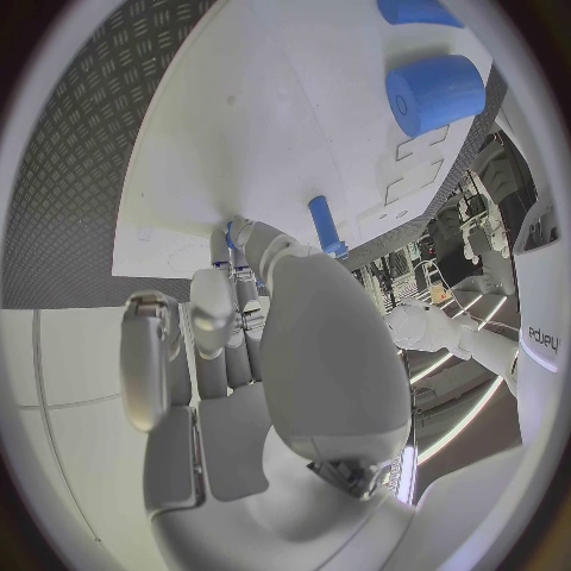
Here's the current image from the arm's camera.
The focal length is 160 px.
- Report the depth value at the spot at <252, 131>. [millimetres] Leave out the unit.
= 67
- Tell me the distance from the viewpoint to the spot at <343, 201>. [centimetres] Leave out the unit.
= 15
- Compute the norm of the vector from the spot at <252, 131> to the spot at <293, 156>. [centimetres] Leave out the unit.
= 3
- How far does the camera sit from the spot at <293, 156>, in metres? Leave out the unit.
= 0.09
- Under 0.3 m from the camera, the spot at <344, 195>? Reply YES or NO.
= YES
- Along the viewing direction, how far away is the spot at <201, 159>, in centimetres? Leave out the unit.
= 7
